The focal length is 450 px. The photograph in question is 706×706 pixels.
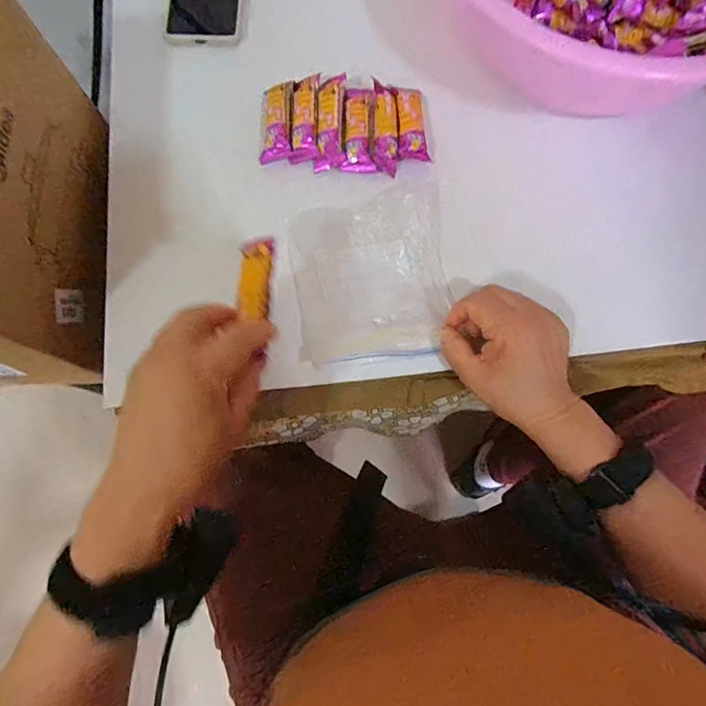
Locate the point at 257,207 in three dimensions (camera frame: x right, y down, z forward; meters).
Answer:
(-0.087, -0.134, 0.415)

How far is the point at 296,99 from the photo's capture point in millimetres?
425

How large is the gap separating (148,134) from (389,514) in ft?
1.461

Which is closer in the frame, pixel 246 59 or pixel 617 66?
pixel 617 66

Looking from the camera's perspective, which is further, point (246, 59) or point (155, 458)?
point (246, 59)

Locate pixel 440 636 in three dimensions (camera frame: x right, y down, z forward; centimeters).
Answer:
(5.7, 18.4, 29.3)

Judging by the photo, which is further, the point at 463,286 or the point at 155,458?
the point at 463,286

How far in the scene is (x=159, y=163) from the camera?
421 millimetres

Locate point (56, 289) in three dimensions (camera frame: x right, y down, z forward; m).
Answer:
(-0.253, -0.055, 0.386)

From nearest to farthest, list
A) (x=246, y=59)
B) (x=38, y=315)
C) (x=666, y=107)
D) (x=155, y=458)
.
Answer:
(x=155, y=458) < (x=38, y=315) < (x=666, y=107) < (x=246, y=59)

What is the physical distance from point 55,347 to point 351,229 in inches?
10.89

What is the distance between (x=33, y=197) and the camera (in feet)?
1.181

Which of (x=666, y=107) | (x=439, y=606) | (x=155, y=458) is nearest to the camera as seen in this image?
(x=155, y=458)

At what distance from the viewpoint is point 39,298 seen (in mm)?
364

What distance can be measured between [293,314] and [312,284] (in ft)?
0.106

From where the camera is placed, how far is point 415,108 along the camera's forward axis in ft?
1.390

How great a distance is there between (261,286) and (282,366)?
0.289 feet

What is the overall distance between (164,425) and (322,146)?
294 mm

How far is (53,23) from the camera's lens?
1.977 feet

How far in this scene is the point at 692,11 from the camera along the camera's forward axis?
0.406m

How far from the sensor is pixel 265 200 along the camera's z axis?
0.417 m

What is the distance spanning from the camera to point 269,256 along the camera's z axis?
315mm

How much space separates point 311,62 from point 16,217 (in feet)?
1.004
